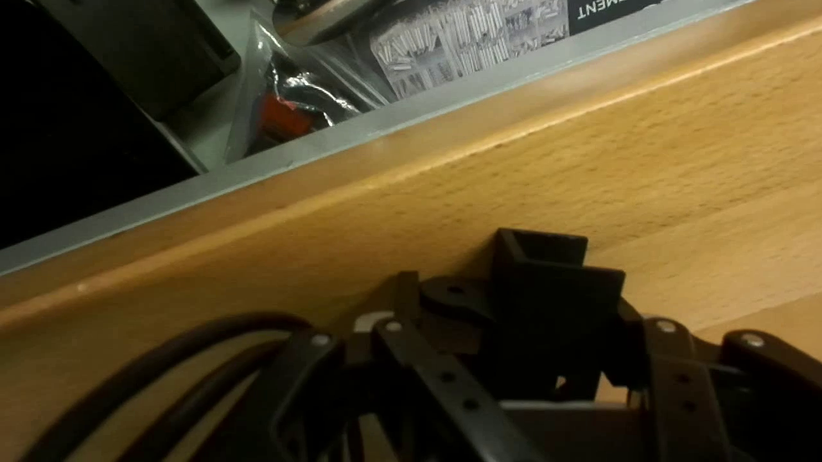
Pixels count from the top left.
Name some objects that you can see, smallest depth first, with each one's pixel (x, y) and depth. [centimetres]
clear plastic bag: [288, 92]; 24.1 cm
clear plastic bag: [417, 46]; 24.2 cm

